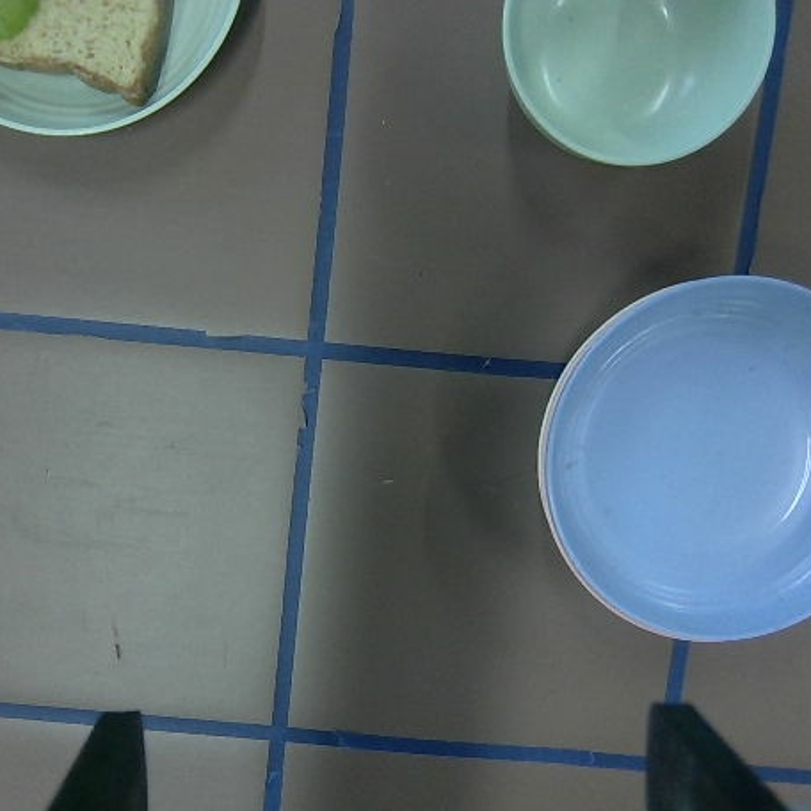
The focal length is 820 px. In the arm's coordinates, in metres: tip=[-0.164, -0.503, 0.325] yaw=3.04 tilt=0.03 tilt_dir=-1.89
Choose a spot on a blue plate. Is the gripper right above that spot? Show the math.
Blue plate: pixel (715, 440)
Going straight down, the gripper lands at: (348, 478)
Error right in the image: about 0.217 m
Error up in the image: about 0.019 m
Image right, in the arm's axes = (cos(yaw), sin(yaw)) = (cos(3.04), sin(3.04)) = (-0.995, 0.101)
Image up, in the arm's axes = (-sin(yaw), cos(yaw)) = (-0.101, -0.995)
Move = error right * image right + error up * image up = 0.217 * (-0.995, 0.101) + 0.019 * (-0.101, -0.995) = (-0.218, 0.003) m
Goal = tip + move = (-0.164, -0.503) + (-0.218, 0.003) = (-0.382, -0.500) m
Distance to move = sqrt((-0.218)^2 + 0.003^2) = 0.218 m
Lined up (within 0.02 m)? 0.218 >= 0.02, so no
